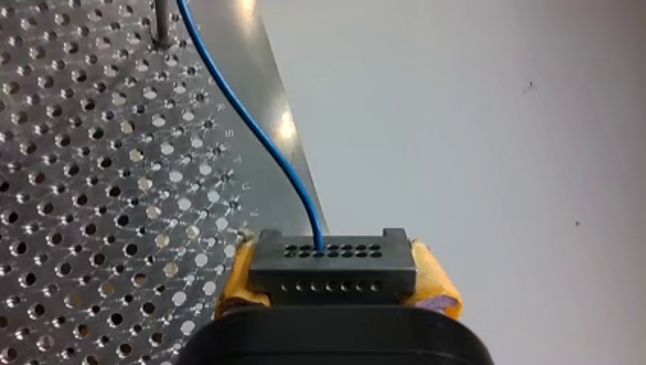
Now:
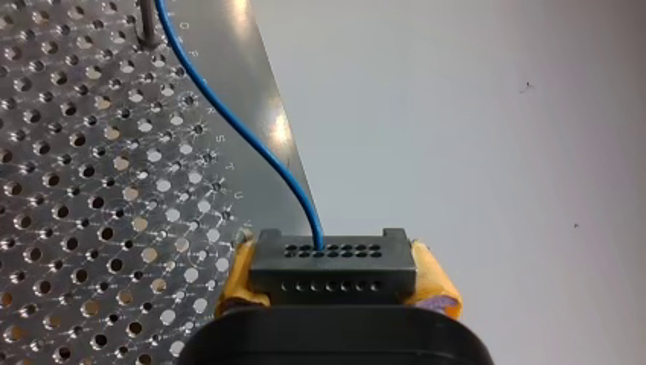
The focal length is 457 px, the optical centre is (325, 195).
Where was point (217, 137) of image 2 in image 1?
[226, 132]
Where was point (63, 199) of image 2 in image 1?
[82, 188]
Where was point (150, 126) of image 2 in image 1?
[163, 122]
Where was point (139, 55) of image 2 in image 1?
[153, 55]
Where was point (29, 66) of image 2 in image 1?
[52, 64]
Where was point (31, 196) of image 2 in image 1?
[53, 185]
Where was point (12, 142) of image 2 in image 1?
[36, 135]
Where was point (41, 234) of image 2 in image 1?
[62, 220]
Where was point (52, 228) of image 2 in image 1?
[72, 215]
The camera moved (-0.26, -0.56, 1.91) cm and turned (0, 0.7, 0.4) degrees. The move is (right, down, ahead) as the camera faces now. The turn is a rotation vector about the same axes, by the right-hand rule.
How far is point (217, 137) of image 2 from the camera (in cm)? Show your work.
Same point in image 1: (226, 132)
Lens distortion: small
Corrected for the turn = (226, 132) rotated by (0, -0.7, -0.4) degrees = (220, 133)
Disparity in y = 133 − 137 = -4 px, too small to triangulate
Depth ≈ 30.7 cm
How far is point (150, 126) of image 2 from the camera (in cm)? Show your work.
Same point in image 1: (163, 122)
Lens distortion: small
Corrected for the turn = (163, 122) rotated by (0, -0.7, -0.4) degrees = (156, 123)
Disparity in x = 156 − 150 = 6 px, too small to triangulate
Depth ≈ 29.9 cm
